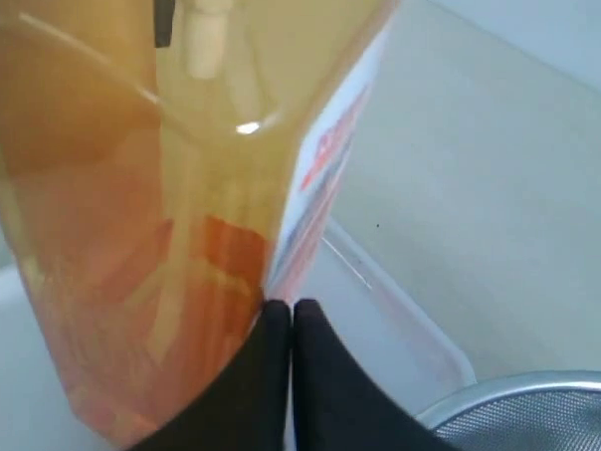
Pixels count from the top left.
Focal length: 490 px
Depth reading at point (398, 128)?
39.7 cm.
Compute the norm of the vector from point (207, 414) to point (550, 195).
33.7 cm.
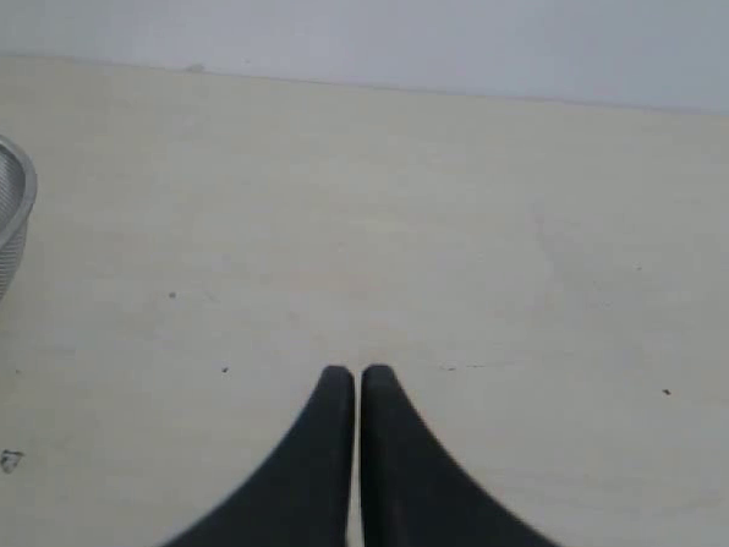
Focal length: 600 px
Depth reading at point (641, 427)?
30.8 cm.
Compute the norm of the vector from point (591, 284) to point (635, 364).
6.9 cm.
